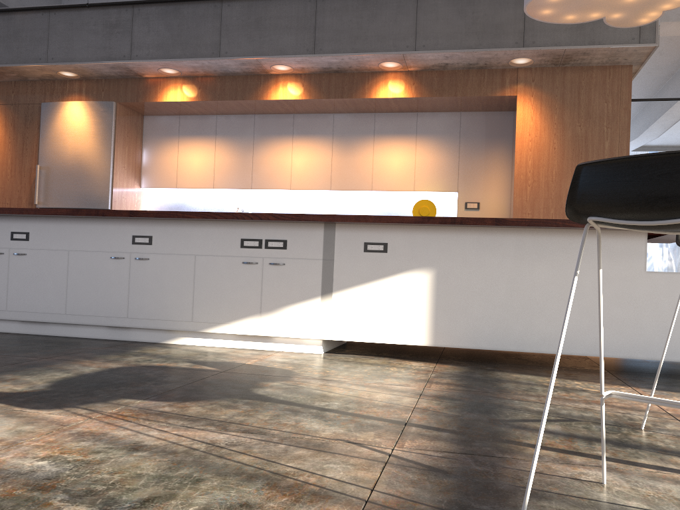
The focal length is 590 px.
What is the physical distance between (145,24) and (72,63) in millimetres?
919

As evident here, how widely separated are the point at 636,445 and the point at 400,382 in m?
1.30

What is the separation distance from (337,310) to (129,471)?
251 centimetres

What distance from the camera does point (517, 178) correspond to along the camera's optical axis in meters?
5.88

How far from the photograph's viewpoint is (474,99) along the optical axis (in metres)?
6.12

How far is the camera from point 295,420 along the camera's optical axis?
7.29 ft

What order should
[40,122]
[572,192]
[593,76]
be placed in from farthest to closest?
[40,122], [593,76], [572,192]

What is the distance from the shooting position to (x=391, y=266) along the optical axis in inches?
157

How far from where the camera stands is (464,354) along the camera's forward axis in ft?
14.4

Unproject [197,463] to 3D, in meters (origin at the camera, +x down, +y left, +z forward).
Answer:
(0.56, 0.48, 1.67)

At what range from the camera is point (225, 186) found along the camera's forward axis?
23.2 ft

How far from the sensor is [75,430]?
77.0 inches

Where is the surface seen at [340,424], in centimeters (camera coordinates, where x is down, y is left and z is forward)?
(58, 9, 219)

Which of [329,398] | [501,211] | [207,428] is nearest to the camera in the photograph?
[207,428]

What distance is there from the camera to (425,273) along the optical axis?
12.9ft

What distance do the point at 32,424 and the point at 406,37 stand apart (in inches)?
189

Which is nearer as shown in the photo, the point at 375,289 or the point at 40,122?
the point at 375,289

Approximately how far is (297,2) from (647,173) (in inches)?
212

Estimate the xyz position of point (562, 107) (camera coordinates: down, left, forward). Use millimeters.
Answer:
(-1582, -1954, 5816)

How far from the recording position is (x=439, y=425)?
2.23 m

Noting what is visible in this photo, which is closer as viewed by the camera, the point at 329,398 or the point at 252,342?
the point at 329,398

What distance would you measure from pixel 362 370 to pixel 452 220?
3.69 ft

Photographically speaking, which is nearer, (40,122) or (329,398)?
(329,398)
